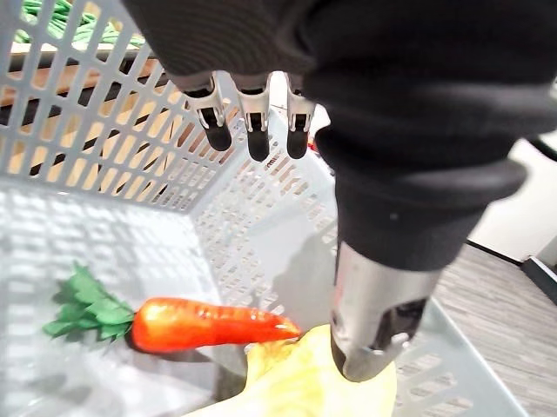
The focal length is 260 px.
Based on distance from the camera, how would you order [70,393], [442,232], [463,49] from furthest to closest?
[70,393]
[442,232]
[463,49]

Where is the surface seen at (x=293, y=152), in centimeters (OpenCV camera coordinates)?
(0.6, -4.5, 18.6)

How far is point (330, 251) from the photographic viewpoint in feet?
0.784

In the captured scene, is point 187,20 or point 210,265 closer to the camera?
point 187,20

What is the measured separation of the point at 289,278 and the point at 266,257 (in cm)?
3.6

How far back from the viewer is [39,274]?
0.697 ft

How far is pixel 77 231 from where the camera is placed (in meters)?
0.253

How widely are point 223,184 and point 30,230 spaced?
183 mm

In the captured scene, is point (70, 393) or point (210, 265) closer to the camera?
point (70, 393)

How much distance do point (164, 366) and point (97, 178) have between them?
196 mm

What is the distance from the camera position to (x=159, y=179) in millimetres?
303

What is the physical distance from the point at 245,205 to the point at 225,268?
0.079m

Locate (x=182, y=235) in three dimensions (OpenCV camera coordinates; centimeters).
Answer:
(-12.9, 2.5, 32.9)

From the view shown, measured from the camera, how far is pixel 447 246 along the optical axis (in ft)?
0.215

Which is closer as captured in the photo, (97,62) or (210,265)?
(97,62)

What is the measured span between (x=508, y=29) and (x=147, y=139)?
28.3 cm

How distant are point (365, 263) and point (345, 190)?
22 millimetres

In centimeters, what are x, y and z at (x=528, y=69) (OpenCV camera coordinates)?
(4.1, -2.5, 4.4)

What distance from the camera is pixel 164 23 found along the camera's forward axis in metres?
0.065

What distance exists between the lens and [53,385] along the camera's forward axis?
0.580 ft

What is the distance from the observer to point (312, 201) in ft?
0.842

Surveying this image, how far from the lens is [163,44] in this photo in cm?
7.2

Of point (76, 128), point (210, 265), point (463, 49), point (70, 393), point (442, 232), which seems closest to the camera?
point (463, 49)
